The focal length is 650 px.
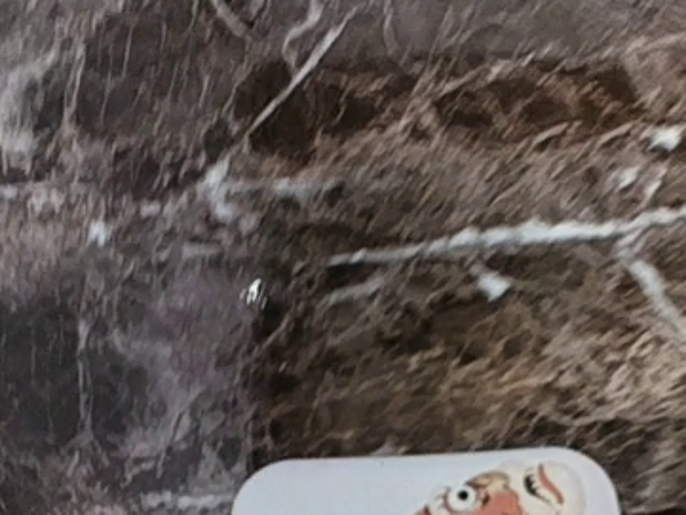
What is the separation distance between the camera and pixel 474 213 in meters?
0.184

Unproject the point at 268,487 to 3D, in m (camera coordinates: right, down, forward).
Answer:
(-0.011, 0.032, 0.088)

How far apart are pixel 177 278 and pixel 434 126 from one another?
0.089m

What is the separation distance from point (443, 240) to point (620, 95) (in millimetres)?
72

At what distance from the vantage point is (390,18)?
20.0cm

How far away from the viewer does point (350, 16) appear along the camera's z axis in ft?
0.664

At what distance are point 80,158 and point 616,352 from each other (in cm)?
18.1

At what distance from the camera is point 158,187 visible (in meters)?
0.202

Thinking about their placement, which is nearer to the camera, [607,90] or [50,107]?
[607,90]

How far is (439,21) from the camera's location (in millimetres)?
197

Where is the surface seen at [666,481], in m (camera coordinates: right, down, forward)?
(0.091, 0.063, 0.162)

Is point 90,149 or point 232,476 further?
point 90,149

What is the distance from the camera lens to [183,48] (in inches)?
8.28

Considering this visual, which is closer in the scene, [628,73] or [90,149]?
[628,73]

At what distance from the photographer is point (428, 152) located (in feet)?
0.623

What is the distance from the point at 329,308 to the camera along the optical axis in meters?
0.186

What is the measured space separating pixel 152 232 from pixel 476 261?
99 mm

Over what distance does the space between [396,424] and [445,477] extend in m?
0.093

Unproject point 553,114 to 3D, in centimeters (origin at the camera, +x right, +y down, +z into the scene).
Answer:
(6.2, -4.4, 18.6)

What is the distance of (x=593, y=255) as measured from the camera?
177 millimetres

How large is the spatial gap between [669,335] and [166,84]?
0.176 metres
